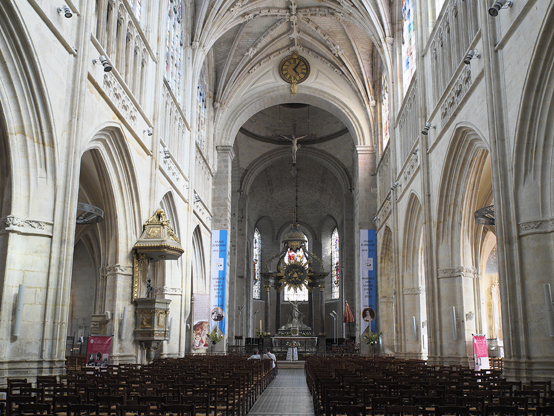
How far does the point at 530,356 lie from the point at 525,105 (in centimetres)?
478

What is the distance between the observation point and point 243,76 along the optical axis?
30.4 metres

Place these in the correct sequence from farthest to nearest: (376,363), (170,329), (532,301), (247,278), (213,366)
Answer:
(247,278)
(170,329)
(376,363)
(213,366)
(532,301)

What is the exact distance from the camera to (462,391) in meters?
7.13

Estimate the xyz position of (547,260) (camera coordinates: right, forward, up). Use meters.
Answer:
(5.05, 10.24, -0.98)

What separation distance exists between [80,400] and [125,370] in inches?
208

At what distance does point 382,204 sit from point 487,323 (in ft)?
24.1

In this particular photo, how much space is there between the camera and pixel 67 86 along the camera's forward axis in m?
11.9

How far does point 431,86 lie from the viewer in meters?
17.5

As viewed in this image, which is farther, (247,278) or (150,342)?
(247,278)

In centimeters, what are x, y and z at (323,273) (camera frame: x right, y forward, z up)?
(339, 3985, -473)

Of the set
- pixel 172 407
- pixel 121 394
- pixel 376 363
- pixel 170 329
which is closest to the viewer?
pixel 172 407

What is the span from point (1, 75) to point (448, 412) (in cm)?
955

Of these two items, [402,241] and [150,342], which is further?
[402,241]

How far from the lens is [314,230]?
48699 millimetres

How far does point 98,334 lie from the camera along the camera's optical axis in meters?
15.1

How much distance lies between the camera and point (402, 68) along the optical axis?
23.1 meters

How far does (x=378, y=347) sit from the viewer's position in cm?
2675

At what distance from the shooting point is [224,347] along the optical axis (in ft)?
93.3

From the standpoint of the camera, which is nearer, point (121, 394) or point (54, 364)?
point (121, 394)

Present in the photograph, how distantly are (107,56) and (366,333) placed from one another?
18.6m

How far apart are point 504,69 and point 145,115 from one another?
10.6 metres

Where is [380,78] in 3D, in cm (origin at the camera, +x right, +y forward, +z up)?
(549, 2906, 685)
